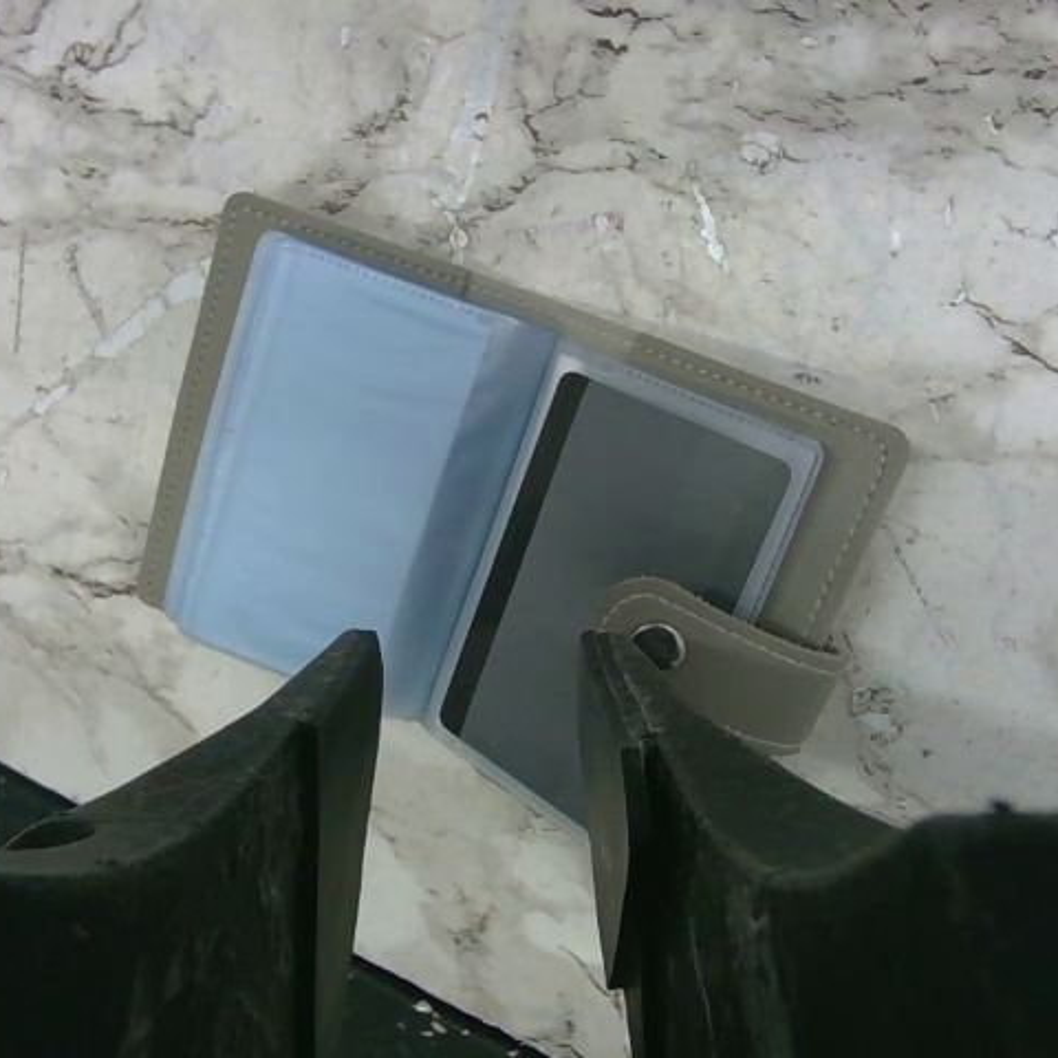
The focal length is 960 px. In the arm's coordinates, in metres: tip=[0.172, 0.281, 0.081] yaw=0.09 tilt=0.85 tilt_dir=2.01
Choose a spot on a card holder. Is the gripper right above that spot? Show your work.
Card holder: pixel (344, 461)
Where the gripper would land: (581, 601)
Gap right in the image ≈ -0.054 m
Gap up in the image ≈ 0.029 m
Image right, in the arm's axes = (cos(yaw), sin(yaw)) = (cos(0.09), sin(0.09)) = (0.996, 0.090)
Image up, in the arm's axes = (-sin(yaw), cos(yaw)) = (-0.090, 0.996)
Move = gap right * image right + gap up * image up = -0.054 * (0.996, 0.090) + 0.029 * (-0.090, 0.996) = (-0.056, 0.024) m
Goal = tip + move = (0.172, 0.281) + (-0.056, 0.024) = (0.116, 0.305) m
Length of the move = sqrt((-0.056)^2 + 0.024^2) = 0.061 m
Lined up (within 0.02 m)? 0.061 >= 0.02, so no
